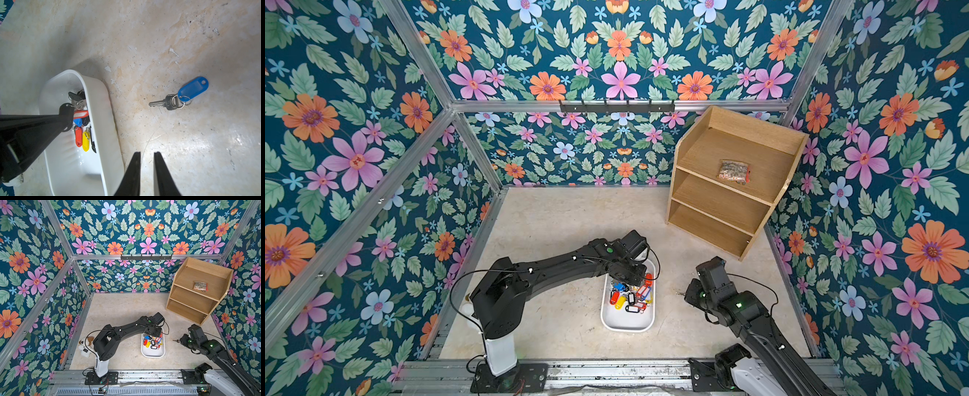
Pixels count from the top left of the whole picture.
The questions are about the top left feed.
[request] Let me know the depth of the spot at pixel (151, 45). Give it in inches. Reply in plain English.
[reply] Along the camera's viewing axis, the spot at pixel (151, 45) is 7.6 in out.
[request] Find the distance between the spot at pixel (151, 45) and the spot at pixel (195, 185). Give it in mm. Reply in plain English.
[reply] The Euclidean distance from the spot at pixel (151, 45) to the spot at pixel (195, 185) measures 232 mm.
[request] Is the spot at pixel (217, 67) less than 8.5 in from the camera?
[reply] Yep.
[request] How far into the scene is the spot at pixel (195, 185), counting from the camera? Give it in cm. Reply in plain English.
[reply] Along the camera's viewing axis, the spot at pixel (195, 185) is 16.8 cm out.
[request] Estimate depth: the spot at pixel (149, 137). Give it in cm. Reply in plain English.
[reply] The range from the camera to the spot at pixel (149, 137) is 20.5 cm.
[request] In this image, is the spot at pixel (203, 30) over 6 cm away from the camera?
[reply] Yep.
